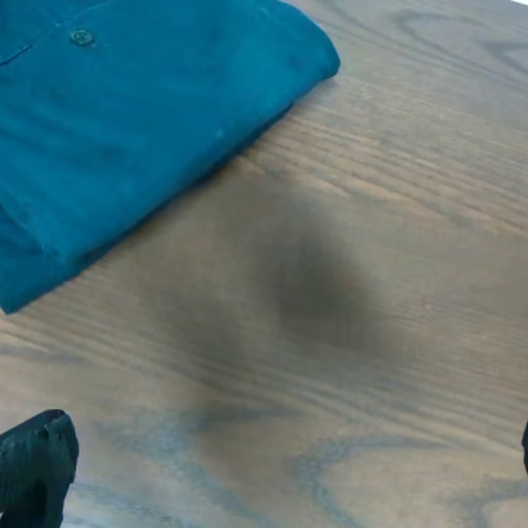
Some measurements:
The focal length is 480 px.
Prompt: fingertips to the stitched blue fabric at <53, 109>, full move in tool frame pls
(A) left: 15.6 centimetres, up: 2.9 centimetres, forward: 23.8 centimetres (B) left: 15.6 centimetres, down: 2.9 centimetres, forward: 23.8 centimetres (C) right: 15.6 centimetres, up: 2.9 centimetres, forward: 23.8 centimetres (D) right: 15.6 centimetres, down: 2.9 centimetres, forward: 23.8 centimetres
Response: A

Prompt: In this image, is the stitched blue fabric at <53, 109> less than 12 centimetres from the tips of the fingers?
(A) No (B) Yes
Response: A

